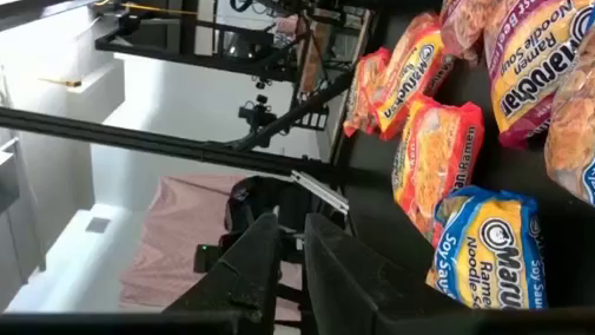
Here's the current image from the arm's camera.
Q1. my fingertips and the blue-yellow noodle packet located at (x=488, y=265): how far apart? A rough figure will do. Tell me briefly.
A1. Close to 19 centimeters.

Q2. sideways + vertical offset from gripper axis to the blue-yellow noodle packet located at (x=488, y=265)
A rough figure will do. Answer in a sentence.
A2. Move 13 centimeters to the right and 9 centimeters down.

